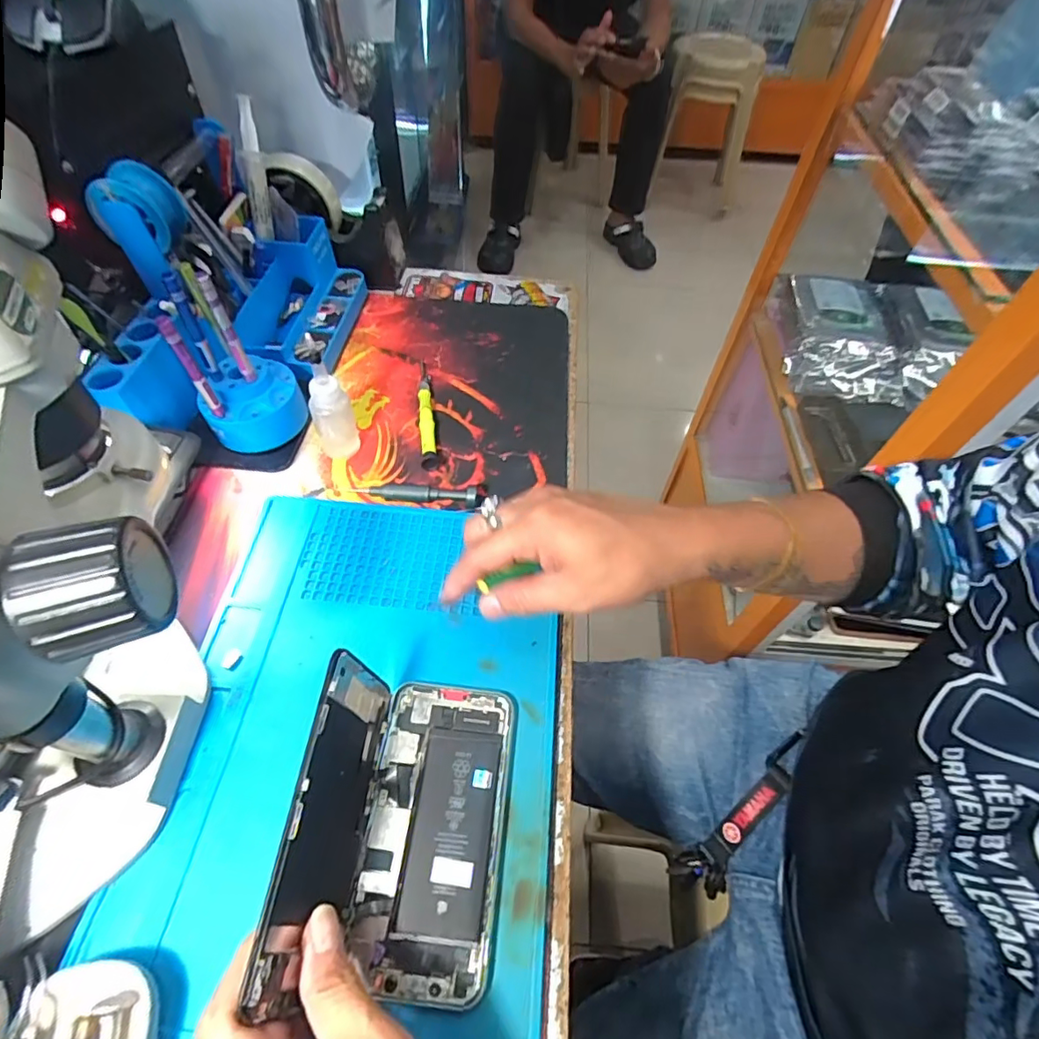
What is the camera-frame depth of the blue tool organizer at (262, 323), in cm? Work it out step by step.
Opposite edges: (85, 191), (356, 320)
True size across the view ≈ 25.0 cm
Size in pixels = √((356 - 85)² + (320 - 191)²) = 300 px
Focal length ≈ 550 px
Depth = focal length × true size / size in pixels = 550 × 25.0 / 300 = 45.8 cm
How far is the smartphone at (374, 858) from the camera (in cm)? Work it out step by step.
Opposite edges: (350, 653), (251, 1025)
True size across the view ≈ 19.2 cm
Size in pixels = √((350 - 251)² + (1025 - 653)²) = 385 px
Depth = focal length × true size / size in pixels = 550 × 19.2 / 385 = 27.4 cm
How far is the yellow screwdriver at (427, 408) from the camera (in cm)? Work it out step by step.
Opposite edges: (424, 362), (429, 467)
True size across the view ≈ 9.3 cm
Size in pixels = √((429 - 424)² + (467 - 362)²) = 105 px
Depth = focal length × true size / size in pixels = 550 × 9.3 / 105 = 48.7 cm
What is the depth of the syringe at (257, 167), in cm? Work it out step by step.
Opposite edges: (241, 94), (266, 241)
True size across the view ≈ 13.8 cm
Size in pixels = √((266 - 241)² + (241 - 94)²) = 149 px
Depth = focal length × true size / size in pixels = 550 × 13.8 / 149 = 50.9 cm
